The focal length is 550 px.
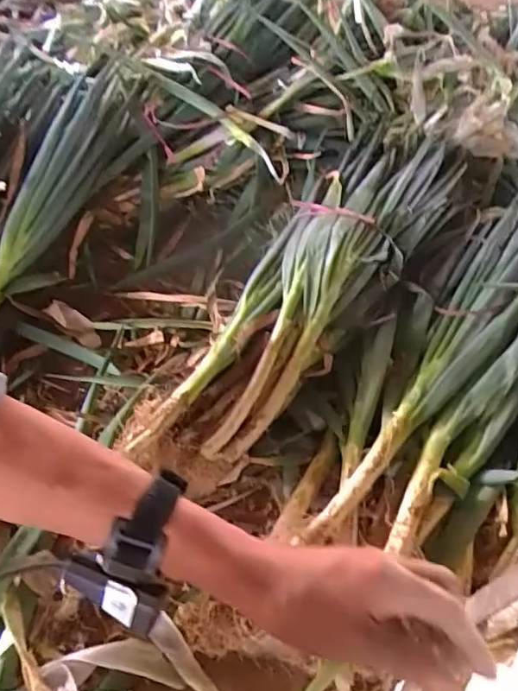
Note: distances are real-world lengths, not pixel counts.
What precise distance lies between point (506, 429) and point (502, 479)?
0.090 metres

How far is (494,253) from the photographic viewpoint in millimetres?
1190

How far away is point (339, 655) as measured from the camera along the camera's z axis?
12.80 inches

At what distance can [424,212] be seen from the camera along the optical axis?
4.173 ft

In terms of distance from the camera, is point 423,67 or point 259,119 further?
point 423,67

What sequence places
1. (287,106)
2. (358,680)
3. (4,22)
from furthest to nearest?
(4,22)
(287,106)
(358,680)

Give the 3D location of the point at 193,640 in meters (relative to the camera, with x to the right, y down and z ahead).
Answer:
(-0.088, 0.397, 0.735)

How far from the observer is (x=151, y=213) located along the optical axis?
132.0 cm

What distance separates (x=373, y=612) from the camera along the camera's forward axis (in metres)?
0.330

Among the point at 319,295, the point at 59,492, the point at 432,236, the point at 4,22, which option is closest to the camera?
the point at 59,492

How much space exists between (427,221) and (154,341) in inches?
26.82

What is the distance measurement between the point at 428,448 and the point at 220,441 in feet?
1.075

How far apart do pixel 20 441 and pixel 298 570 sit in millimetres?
191

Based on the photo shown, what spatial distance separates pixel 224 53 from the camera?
4.960 feet

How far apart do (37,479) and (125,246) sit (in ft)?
3.481

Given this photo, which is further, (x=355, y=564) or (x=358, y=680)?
(x=358, y=680)

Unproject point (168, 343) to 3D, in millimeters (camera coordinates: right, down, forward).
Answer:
(-182, -4, 1102)

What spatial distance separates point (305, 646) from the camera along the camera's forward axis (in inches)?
12.98

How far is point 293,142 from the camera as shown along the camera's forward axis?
1401 mm

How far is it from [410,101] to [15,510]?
4.900 feet

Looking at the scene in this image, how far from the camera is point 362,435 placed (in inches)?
36.98

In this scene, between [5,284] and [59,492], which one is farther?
[5,284]

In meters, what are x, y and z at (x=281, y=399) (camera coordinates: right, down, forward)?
(0.037, 0.090, 0.913)
